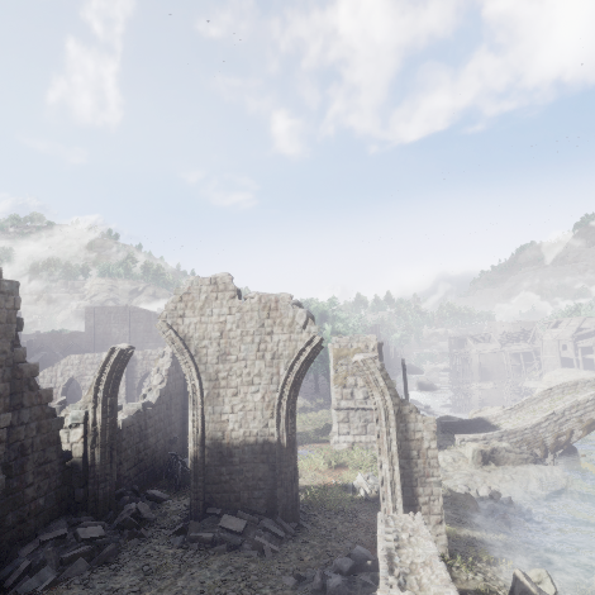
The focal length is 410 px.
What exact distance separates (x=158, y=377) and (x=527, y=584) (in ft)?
54.1

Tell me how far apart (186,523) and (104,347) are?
1961 inches

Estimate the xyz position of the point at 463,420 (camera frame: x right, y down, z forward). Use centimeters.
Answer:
(1098, 809, 2744)

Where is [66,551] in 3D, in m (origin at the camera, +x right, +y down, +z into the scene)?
(-5.92, 6.47, 11.01)

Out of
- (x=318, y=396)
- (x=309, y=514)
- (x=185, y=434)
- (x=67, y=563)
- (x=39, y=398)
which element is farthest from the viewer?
(x=318, y=396)

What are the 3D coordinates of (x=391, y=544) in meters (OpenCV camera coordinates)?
(1.60, 4.17, 7.24)

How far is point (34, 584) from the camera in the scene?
32.7 ft

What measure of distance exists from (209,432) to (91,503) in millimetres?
4182

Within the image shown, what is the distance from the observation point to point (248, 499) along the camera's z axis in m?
12.9

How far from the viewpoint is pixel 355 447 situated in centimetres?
2044

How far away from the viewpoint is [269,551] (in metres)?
11.0

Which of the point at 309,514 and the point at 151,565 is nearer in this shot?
the point at 151,565

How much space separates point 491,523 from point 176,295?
14.4 m

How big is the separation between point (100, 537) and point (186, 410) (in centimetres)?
1111

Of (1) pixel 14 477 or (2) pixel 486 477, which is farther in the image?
(2) pixel 486 477

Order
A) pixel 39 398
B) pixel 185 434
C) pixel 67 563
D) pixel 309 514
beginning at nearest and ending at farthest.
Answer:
pixel 67 563 < pixel 39 398 < pixel 309 514 < pixel 185 434

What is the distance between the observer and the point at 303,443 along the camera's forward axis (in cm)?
2408

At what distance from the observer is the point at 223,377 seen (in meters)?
13.2

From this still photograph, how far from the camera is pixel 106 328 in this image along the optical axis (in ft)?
187

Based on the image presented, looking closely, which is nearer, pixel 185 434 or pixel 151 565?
pixel 151 565

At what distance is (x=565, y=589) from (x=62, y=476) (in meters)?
15.0

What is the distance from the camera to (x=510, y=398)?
2355 inches

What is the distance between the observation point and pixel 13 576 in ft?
33.1
